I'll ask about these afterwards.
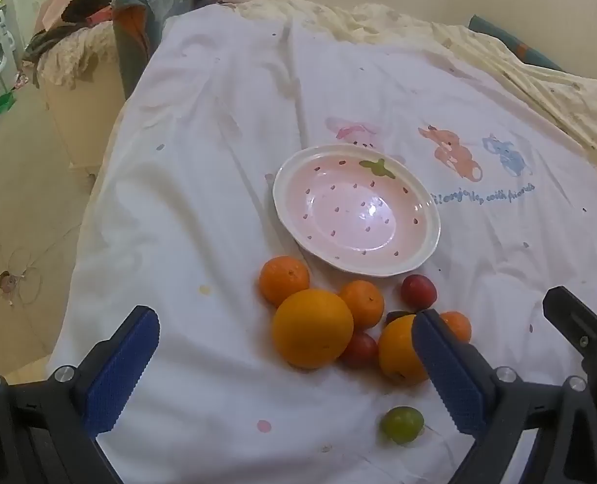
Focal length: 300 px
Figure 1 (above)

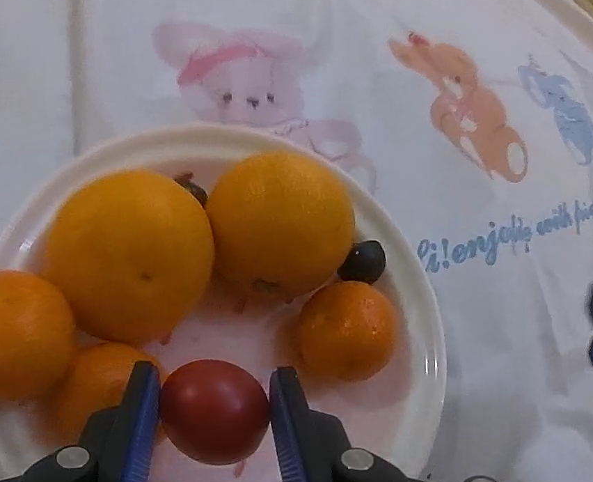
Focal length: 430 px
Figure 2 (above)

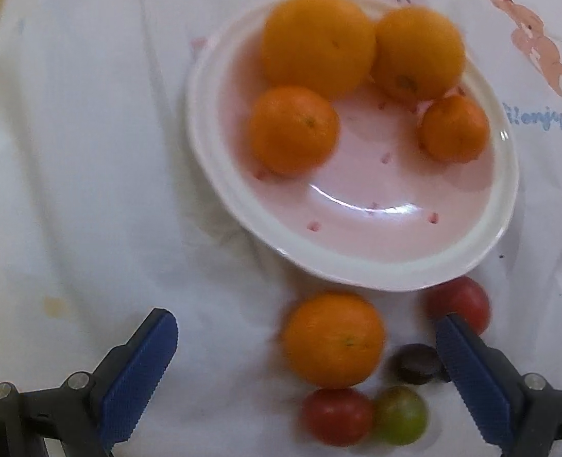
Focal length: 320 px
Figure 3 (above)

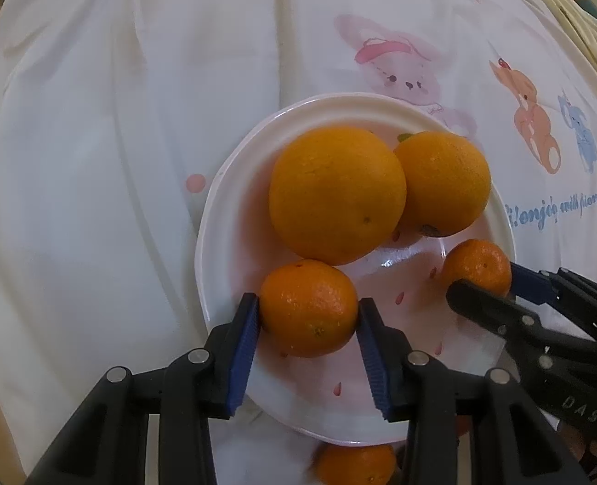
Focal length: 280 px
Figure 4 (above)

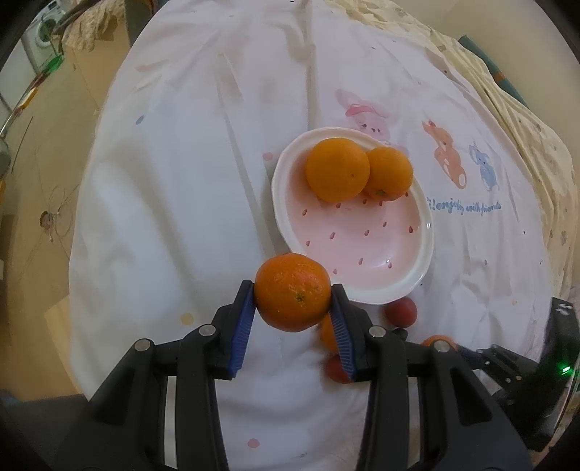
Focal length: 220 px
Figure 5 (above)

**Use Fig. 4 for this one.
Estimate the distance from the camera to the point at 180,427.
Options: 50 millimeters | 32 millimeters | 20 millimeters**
50 millimeters

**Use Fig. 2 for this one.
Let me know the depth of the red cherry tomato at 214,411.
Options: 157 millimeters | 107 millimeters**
107 millimeters

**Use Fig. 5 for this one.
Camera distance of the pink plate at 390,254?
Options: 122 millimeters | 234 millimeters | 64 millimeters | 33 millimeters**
234 millimeters

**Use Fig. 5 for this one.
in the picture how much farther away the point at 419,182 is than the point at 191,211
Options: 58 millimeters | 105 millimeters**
105 millimeters

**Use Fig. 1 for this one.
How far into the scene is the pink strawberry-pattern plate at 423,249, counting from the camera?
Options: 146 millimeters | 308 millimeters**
308 millimeters

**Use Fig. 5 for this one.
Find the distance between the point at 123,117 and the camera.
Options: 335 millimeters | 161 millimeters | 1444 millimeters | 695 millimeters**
161 millimeters

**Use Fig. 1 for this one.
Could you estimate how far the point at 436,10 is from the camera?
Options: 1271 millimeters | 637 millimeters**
1271 millimeters

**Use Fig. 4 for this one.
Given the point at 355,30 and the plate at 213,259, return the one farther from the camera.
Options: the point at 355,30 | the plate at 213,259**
the point at 355,30

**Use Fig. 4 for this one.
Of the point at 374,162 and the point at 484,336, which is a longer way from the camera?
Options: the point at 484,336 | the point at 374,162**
the point at 484,336

